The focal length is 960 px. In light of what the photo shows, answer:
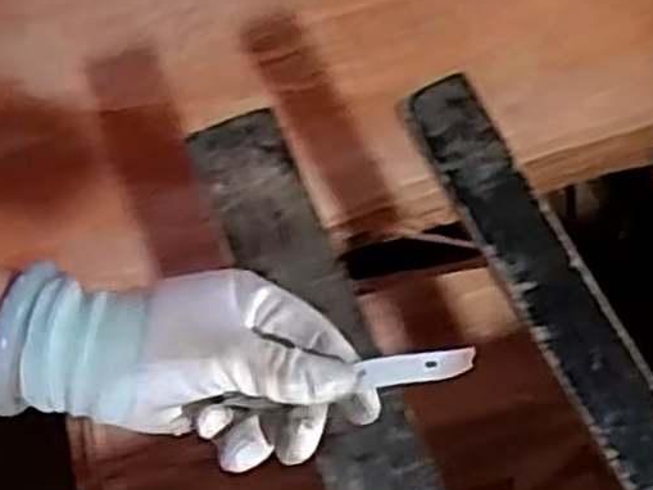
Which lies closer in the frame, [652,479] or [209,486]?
[652,479]

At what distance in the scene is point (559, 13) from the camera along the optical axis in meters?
1.151

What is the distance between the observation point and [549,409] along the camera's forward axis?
1.006m

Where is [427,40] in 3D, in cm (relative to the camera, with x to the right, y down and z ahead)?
(11.2, -22.5, 108.1)

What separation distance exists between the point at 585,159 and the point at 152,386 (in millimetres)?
815

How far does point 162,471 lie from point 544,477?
0.402m

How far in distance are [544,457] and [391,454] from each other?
47.1 cm

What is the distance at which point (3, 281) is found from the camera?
0.430 metres

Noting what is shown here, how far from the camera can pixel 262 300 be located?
44.2 cm

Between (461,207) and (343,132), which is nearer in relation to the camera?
(461,207)

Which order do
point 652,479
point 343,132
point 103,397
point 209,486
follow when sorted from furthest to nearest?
point 343,132 > point 209,486 > point 652,479 > point 103,397

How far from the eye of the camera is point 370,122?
41.67 inches

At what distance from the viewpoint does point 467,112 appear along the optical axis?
647 mm

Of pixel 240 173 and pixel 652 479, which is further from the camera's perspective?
pixel 240 173

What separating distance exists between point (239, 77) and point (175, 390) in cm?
69.9

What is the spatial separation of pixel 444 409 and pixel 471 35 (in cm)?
41.7

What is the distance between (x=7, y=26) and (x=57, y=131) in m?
0.125

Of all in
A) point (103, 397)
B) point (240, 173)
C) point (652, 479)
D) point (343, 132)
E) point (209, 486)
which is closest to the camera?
point (103, 397)

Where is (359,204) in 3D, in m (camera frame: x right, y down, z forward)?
(0.036, -0.043, 1.043)

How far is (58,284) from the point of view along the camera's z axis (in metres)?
0.433

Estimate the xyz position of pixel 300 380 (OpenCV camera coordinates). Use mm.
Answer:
(-11, 59, 415)

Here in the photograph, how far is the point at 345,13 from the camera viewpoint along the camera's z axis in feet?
3.587

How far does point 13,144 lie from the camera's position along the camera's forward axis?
3.501 feet
